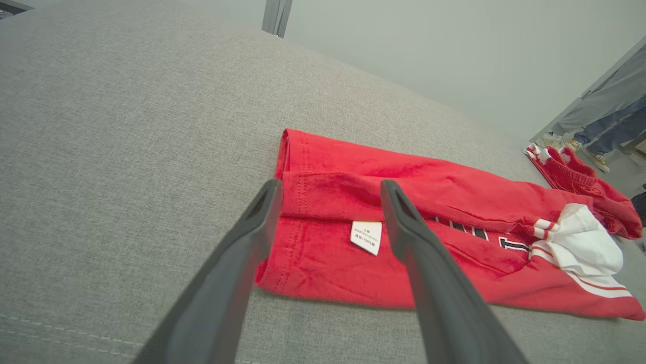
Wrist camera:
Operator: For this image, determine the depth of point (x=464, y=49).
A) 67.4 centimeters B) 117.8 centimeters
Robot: A
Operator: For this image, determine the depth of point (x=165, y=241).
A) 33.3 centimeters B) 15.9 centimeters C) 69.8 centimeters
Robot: B
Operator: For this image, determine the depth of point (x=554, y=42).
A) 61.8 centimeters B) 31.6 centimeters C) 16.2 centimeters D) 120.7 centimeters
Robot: A
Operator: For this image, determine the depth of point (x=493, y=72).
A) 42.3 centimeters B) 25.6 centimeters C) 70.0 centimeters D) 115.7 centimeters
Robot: C
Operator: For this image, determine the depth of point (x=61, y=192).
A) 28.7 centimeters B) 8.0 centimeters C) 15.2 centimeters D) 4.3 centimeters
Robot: C
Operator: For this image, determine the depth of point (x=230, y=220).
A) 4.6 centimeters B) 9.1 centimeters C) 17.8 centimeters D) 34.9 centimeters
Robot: C
